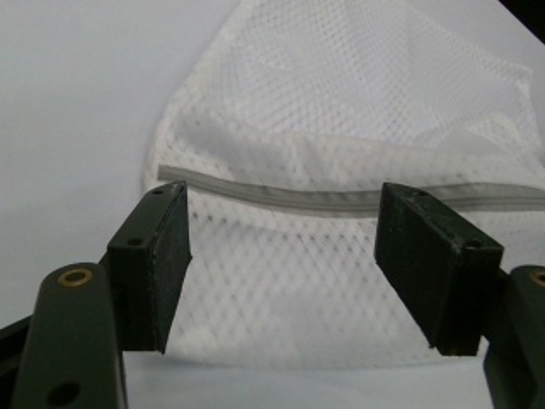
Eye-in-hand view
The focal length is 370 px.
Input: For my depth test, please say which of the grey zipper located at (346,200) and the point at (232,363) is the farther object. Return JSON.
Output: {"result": "grey zipper located at (346,200)"}
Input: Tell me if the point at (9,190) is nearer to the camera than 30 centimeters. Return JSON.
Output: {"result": true}
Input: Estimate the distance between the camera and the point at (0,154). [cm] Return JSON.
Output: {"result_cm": 14.2}
